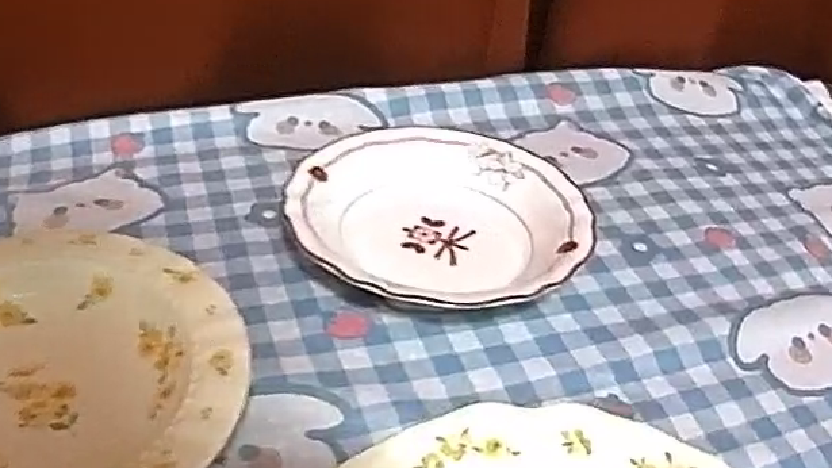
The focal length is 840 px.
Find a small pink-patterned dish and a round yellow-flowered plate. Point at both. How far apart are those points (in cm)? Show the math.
Small pink-patterned dish: at (424, 215), depth: about 50.0 cm
Round yellow-flowered plate: at (48, 387), depth: about 38.7 cm
Gap in the image plane: about 21.7 cm
Depth gap = 50.0 - 38.7 = 11.3 cm
Distance = sqrt(gap in the image plane^2 + depth gap^2) = sqrt(21.7^2 + 11.3^2) = 24.5 cm
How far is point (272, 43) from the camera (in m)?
0.597
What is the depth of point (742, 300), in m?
0.453
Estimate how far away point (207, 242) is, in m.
0.491
